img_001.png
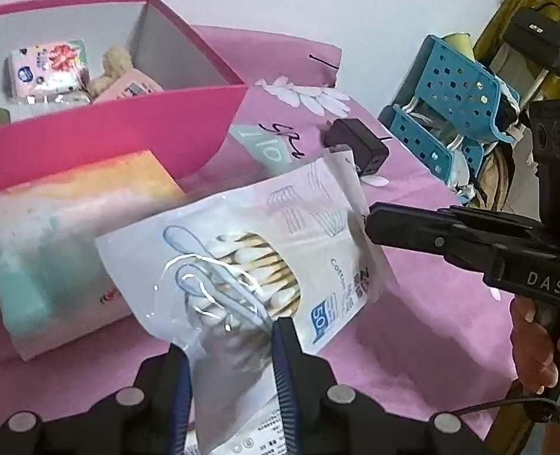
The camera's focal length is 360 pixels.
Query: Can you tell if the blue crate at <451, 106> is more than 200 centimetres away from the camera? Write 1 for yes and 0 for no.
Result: 0
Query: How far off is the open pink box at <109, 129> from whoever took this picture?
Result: 18.5 centimetres
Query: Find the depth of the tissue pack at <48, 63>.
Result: 24.1 centimetres
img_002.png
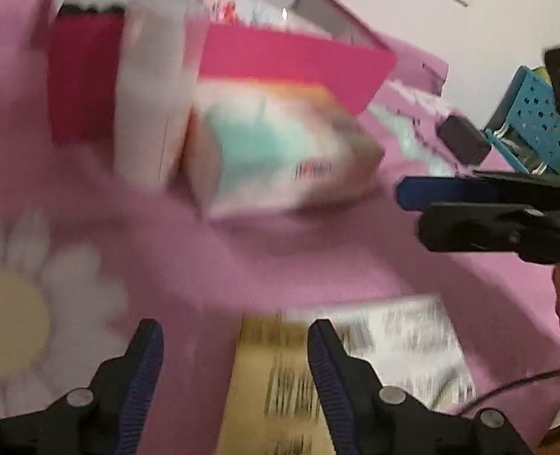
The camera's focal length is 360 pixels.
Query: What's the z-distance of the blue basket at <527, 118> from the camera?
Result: 70.8 centimetres
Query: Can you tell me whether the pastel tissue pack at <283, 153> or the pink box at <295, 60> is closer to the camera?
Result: the pastel tissue pack
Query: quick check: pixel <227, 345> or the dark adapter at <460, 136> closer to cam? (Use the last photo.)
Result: pixel <227, 345>
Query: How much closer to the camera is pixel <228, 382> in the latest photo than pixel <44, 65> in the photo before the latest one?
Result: 8.1 centimetres
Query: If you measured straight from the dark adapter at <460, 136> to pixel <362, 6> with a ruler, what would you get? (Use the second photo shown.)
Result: 23.8 centimetres
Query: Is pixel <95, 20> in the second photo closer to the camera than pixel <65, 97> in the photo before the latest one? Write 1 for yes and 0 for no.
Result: 1
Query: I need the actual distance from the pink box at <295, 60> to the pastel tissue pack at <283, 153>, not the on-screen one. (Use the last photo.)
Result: 9.2 centimetres
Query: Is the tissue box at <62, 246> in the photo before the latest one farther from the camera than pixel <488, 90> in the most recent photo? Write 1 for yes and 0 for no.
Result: 0
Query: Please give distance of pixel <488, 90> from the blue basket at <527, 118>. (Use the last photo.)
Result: 13.5 centimetres
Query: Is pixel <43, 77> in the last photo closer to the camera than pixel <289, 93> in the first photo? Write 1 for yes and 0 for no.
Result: 1
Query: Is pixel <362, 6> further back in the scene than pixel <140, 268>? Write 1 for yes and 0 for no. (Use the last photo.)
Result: 1
